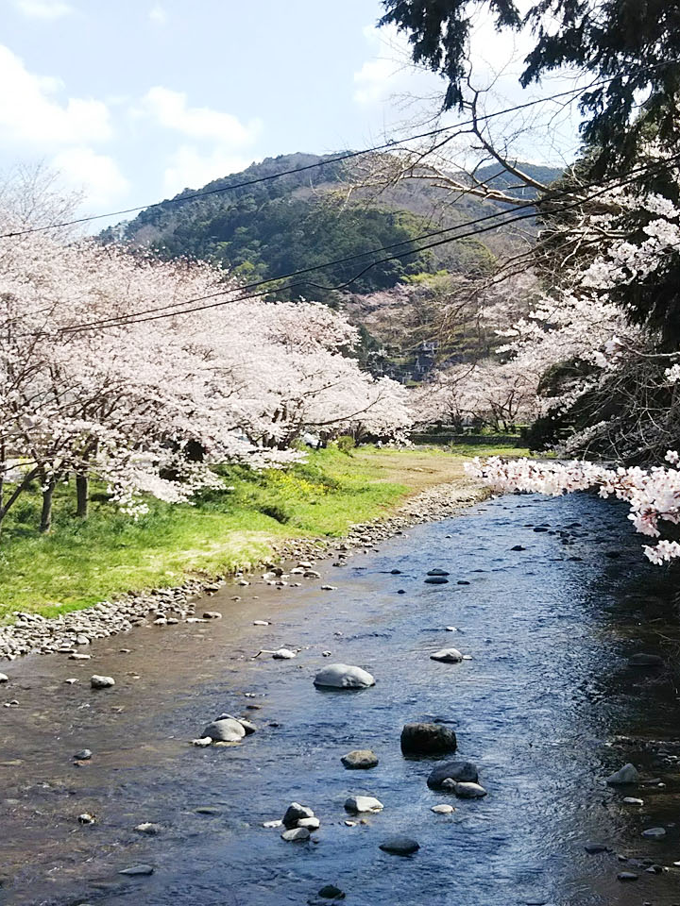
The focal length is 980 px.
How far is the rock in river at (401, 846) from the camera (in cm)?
698.0
